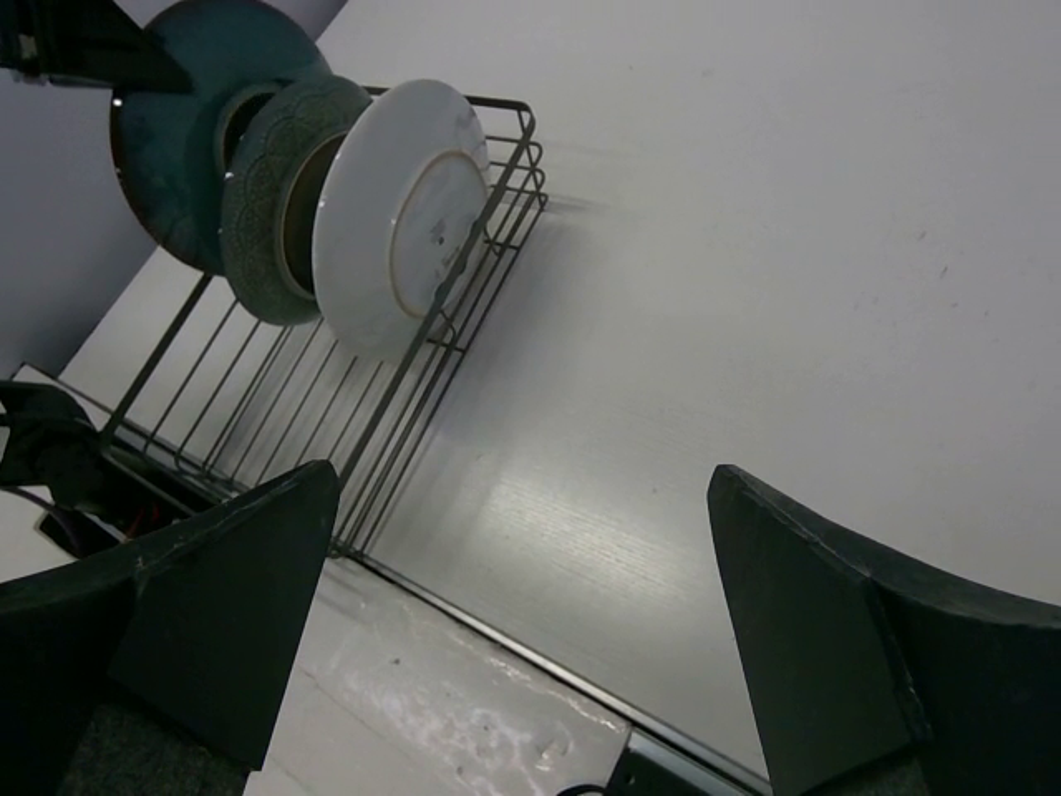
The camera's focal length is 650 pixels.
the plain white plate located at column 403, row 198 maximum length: 19.3cm
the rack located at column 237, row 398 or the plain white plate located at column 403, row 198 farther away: the rack
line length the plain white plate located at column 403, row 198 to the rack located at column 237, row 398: 32.1cm
